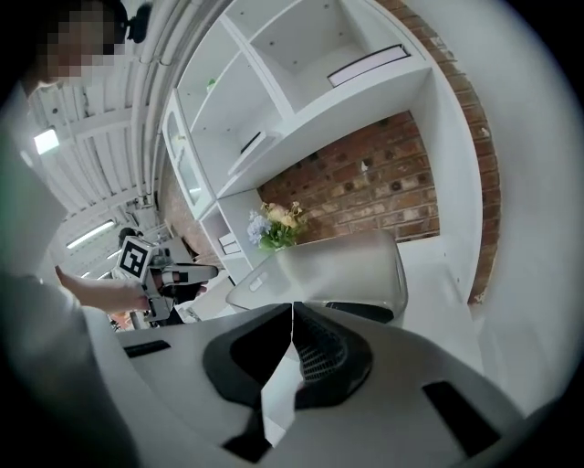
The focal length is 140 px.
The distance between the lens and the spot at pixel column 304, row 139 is 31.5 cm.
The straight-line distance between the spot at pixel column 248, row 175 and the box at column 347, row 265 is 41.6 cm.
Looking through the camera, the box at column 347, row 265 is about 38.2 cm away.
